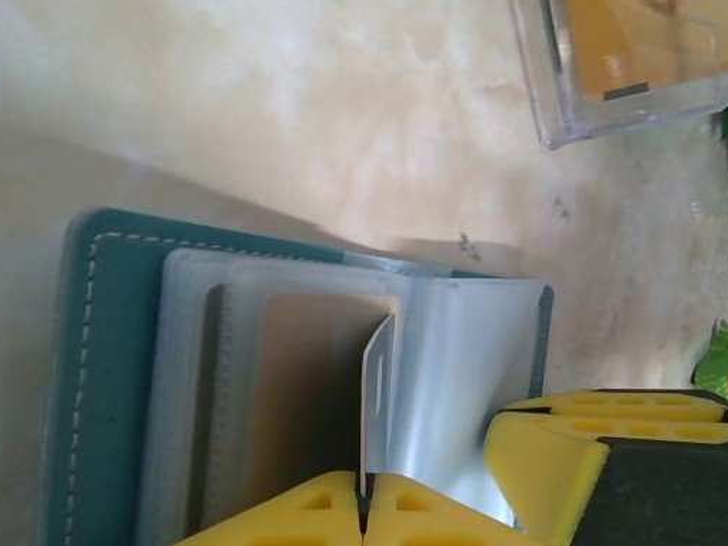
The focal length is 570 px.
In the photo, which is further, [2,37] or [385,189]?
[385,189]

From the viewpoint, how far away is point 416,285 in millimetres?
139

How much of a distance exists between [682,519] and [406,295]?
0.080 metres

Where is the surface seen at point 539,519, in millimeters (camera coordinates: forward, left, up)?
(139, -45, -62)

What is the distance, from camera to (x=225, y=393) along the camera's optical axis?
0.095 metres

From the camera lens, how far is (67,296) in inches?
3.26

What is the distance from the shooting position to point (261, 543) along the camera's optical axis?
0.069 meters

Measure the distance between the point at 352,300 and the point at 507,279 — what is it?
7.1 cm

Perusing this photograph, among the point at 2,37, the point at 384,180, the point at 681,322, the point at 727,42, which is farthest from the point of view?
the point at 681,322

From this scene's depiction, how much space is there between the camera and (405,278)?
0.136 meters

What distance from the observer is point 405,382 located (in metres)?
0.138

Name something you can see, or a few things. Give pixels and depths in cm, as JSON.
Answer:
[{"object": "brownish card", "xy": [311, 380], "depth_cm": 11.0}, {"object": "card holder", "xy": [80, 380], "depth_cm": 8.2}, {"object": "tan-gold card", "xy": [670, 9], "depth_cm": 16.0}]

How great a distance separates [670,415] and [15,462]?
0.515 ft

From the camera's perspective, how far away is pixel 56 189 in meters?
0.087

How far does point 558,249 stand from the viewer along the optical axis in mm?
199

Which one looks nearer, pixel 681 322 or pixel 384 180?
pixel 384 180

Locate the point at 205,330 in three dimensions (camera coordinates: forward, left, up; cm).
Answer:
(9.1, 2.6, -0.9)

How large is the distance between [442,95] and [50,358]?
0.358ft
